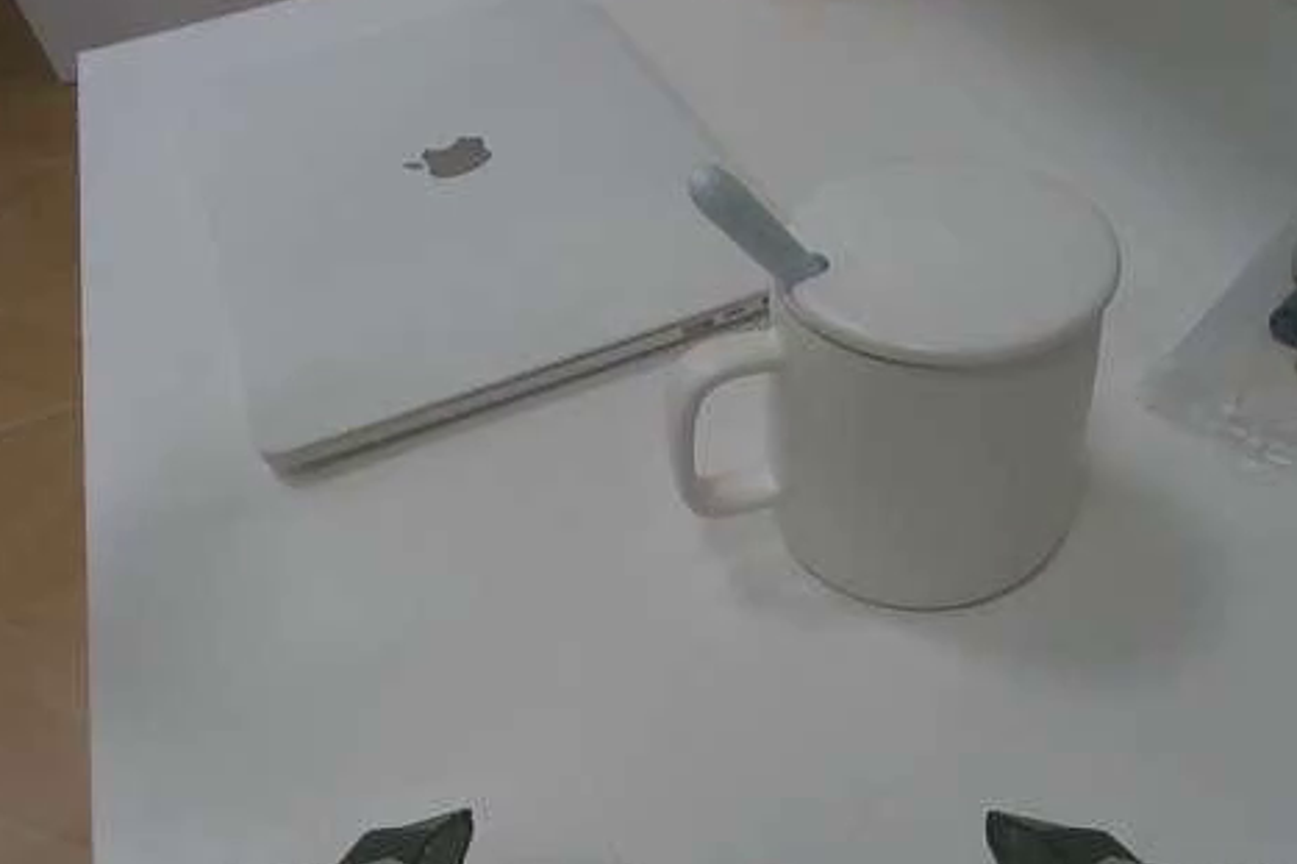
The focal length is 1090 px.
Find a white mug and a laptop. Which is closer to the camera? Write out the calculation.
White mug: pixel (929, 368), depth ≈ 25.3 cm
Laptop: pixel (454, 220), depth ≈ 44.8 cm
Compare the depths: 25.3 < 44.8
Closer: white mug
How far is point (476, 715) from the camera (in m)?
0.31
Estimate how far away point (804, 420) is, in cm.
28.4
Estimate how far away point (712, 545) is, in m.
0.34
